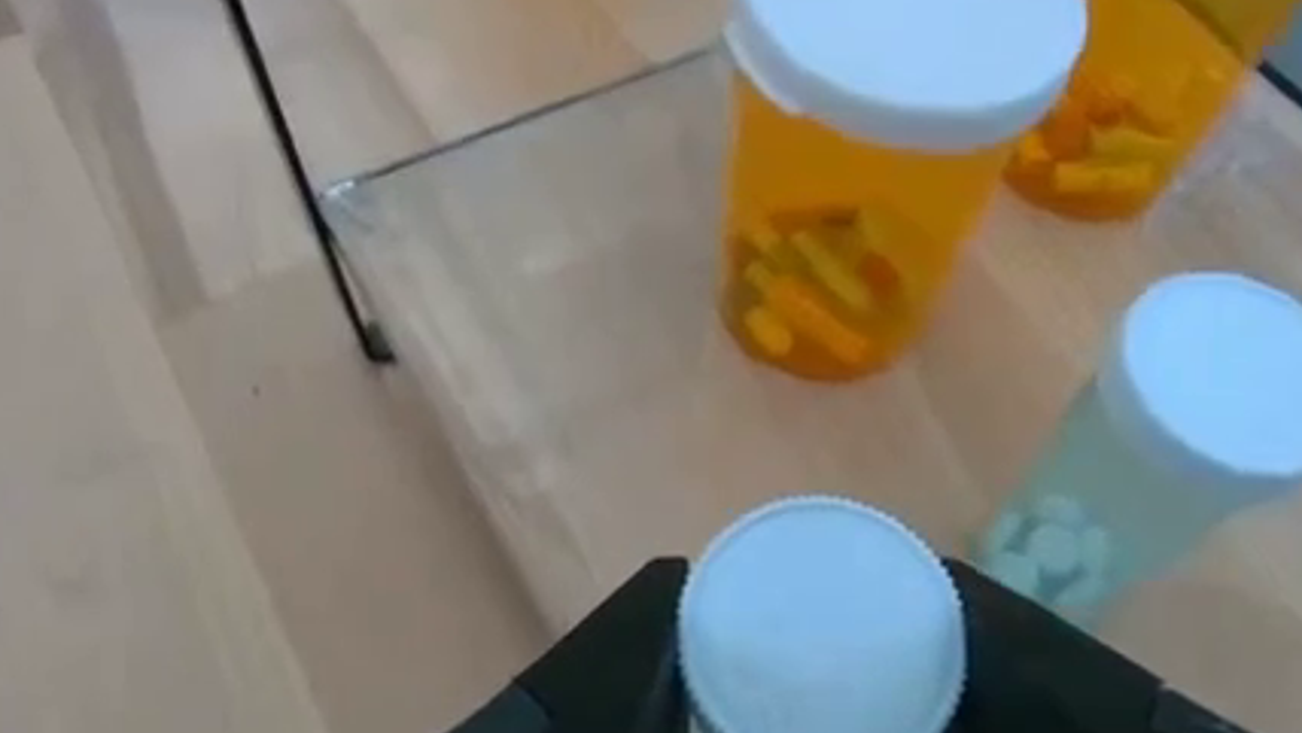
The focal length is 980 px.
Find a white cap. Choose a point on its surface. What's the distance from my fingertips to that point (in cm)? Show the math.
Where the fingertips would meet: pixel (794, 609), depth ≈ 10.9 cm
White cap: pixel (908, 22), depth ≈ 11.9 cm
Forward = object depth - fingertip depth = 11.9 - 10.9 = 1.0 cm
Right of the fingertips ≈ 1.5 cm
Down from the fingertips ≈ -7.0 cm
Distance = √(forward² + right² + down²) = √(1.0² + 1.5² + (-7.0)²) = 7.2 cm
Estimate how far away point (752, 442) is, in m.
0.167
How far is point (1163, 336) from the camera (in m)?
0.107
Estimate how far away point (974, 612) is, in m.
0.091
